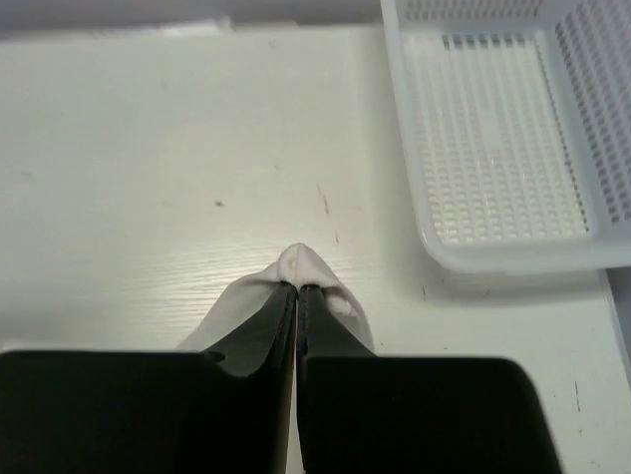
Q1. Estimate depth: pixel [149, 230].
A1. 405 mm

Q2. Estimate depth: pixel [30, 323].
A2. 375 mm

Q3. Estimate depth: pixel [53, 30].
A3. 463 mm

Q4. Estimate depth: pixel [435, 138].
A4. 445 mm

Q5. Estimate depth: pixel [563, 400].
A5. 369 mm

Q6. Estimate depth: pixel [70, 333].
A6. 373 mm

